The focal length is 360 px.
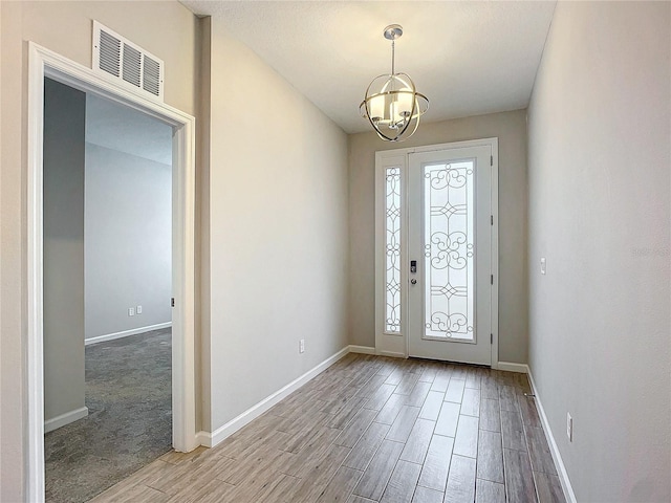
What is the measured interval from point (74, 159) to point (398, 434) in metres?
3.18

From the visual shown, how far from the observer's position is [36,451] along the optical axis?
1.57 meters

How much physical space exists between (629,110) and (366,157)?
12.1 feet

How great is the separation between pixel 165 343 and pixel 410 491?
14.6 ft

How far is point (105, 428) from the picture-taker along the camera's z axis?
267cm

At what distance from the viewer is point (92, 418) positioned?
283 centimetres

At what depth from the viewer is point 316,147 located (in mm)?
3941

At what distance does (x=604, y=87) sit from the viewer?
1374 mm

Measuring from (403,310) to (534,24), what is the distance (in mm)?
3072

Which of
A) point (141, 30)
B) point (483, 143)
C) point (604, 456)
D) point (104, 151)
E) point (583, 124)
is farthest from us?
point (104, 151)

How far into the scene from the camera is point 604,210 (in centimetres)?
138

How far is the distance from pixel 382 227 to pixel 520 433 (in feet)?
8.70

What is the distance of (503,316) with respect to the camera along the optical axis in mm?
4035

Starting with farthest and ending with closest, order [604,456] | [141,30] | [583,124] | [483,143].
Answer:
[483,143] → [141,30] → [583,124] → [604,456]

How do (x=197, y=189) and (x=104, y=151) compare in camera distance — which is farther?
(x=104, y=151)

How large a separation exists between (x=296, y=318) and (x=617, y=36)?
2977 mm

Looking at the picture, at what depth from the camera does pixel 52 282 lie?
2.64 meters

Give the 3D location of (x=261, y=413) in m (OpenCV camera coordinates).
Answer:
(-0.59, 1.30, 2.91)

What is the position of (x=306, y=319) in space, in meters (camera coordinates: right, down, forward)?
(-0.29, 0.69, 3.71)

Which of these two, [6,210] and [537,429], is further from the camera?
[537,429]

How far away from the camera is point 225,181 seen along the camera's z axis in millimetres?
2557

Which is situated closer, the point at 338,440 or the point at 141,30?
the point at 141,30

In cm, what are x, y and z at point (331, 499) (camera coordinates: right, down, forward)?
(-2, 129, 189)
